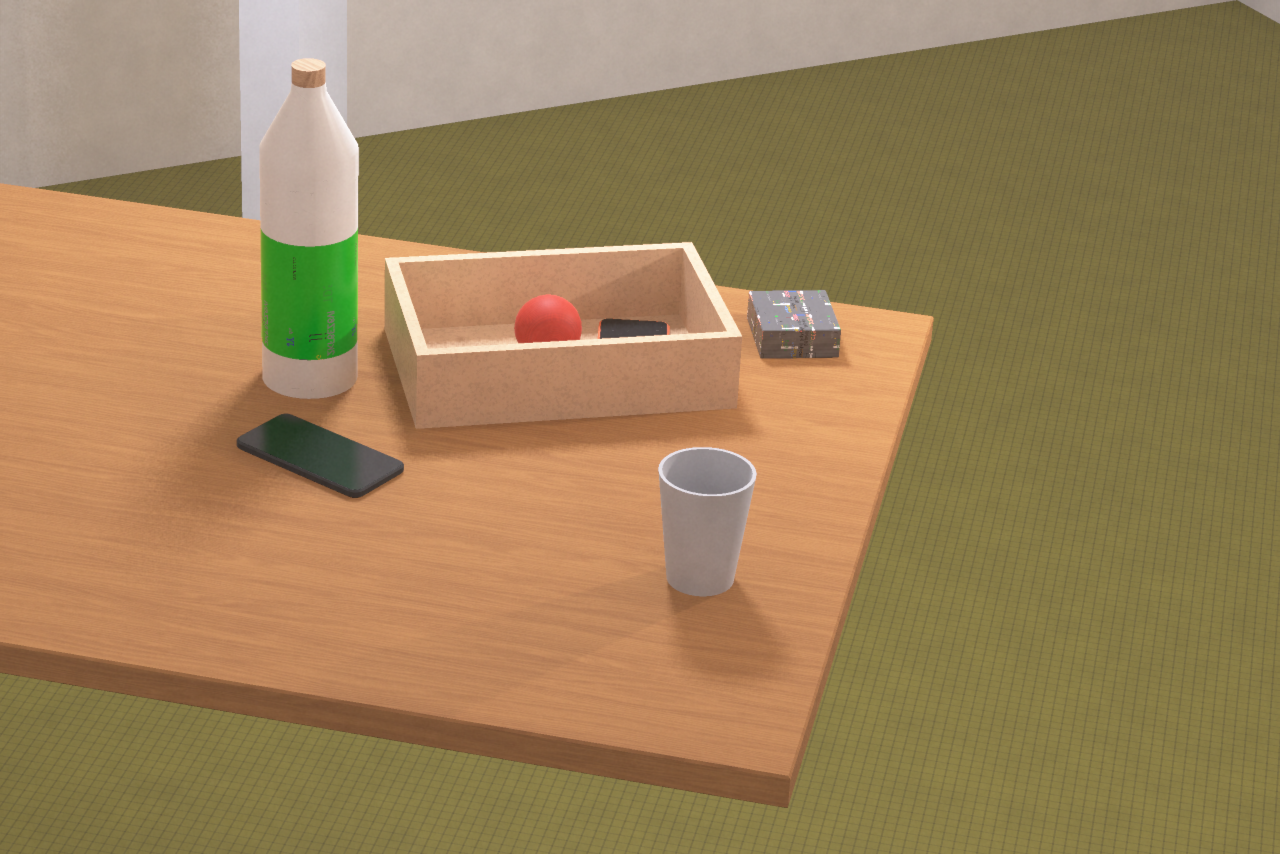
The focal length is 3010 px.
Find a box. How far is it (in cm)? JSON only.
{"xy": [793, 324], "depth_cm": 287.2}
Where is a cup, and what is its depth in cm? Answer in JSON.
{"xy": [704, 517], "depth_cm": 244.8}
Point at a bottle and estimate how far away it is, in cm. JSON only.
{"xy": [309, 242], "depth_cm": 268.4}
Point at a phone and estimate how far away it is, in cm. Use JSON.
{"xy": [320, 455], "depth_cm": 265.4}
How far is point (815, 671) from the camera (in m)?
2.406
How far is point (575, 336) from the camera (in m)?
2.817
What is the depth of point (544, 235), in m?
5.070
